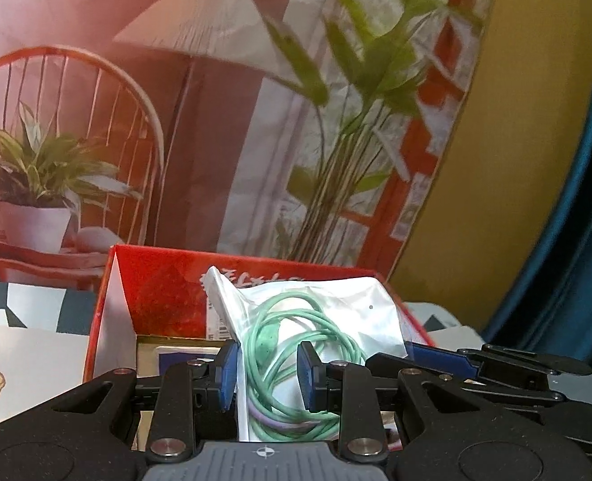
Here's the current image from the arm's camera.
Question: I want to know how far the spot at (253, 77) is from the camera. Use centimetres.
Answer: 42.8 cm

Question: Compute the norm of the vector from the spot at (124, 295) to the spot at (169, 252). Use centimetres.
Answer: 6.4 cm

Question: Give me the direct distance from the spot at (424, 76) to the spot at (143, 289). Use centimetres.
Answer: 54.2 cm

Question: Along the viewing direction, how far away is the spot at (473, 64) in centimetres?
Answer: 51.3 cm

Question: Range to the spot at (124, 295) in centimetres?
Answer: 28.8 cm

